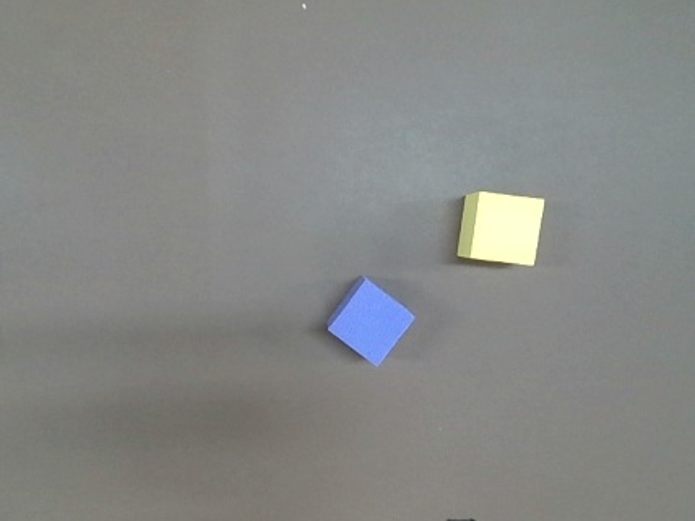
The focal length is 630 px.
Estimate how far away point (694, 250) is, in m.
0.631
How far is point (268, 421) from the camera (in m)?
0.669
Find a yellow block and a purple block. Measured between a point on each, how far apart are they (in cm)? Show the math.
Yellow block: pixel (499, 221), depth: about 57.6 cm
Purple block: pixel (369, 322), depth: about 59.2 cm
Difference across the image: about 15.0 cm
Depth difference = 59.2 - 57.6 = 1.6 cm
Distance = sqrt(difference across the image^2 + depth difference^2) = sqrt(15.0^2 + 1.6^2) = 15.1 cm
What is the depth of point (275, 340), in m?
0.658
